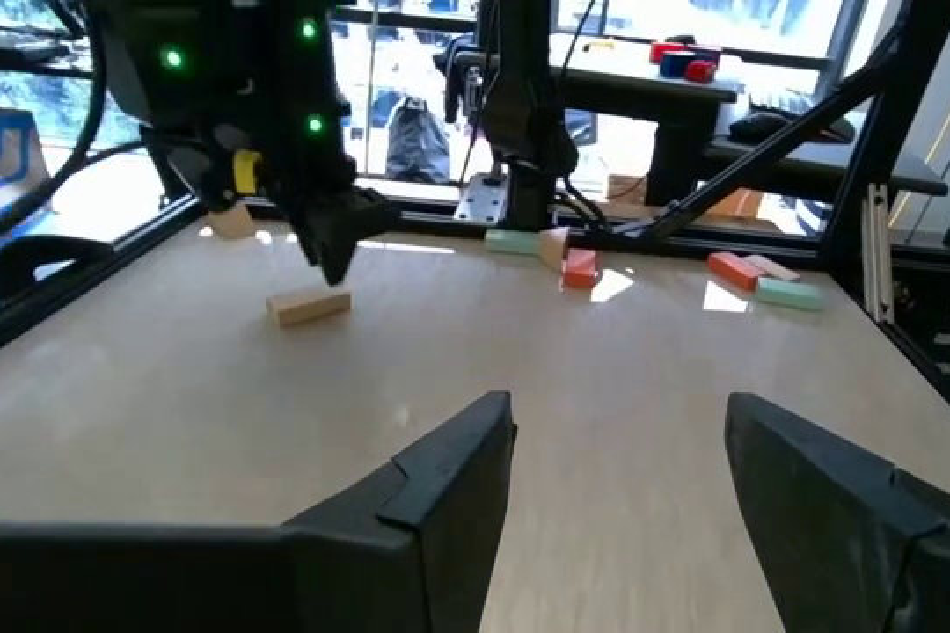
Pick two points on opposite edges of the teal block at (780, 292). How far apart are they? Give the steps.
Real size ≈ 6.4 cm
Edge pixels: (758, 288), (820, 299)
Size in pixels = √((820 - 758)² + (299 - 288)²) = 63 px
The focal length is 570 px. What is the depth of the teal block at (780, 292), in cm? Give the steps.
Distance from the camera = focal length · real size / size in pixels = 570 · 6.4 / 63 = 57.9 cm
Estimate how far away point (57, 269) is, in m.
0.48
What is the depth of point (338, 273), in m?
0.44
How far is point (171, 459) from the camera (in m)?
0.33
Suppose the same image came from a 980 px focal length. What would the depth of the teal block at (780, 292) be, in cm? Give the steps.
Distance from the camera = focal length · real size / size in pixels = 980 · 6.4 / 63 = 99.6 cm
